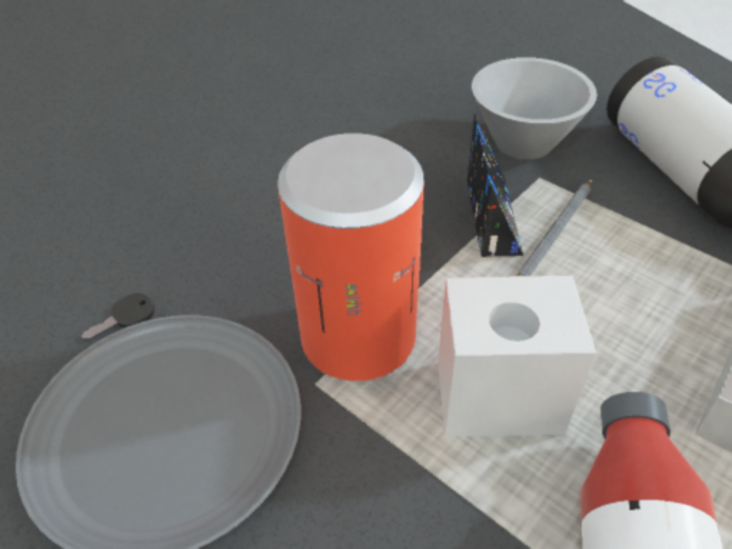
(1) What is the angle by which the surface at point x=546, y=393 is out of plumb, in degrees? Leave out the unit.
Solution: 0
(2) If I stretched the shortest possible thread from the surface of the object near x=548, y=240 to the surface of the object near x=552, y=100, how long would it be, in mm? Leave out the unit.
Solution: 37
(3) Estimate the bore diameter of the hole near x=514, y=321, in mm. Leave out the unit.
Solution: 23
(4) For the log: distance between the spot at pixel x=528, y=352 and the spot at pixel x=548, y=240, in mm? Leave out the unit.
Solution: 156
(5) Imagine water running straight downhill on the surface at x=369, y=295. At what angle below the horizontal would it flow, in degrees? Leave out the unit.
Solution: 90
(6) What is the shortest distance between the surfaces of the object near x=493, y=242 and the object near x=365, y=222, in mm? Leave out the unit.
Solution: 69
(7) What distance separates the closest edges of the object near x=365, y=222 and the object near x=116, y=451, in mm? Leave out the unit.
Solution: 12
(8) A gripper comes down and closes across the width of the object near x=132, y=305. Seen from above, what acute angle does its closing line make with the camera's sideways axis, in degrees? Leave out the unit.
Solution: 51
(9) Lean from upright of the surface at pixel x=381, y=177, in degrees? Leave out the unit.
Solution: 90
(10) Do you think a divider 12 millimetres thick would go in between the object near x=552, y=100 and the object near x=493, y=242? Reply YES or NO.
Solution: YES
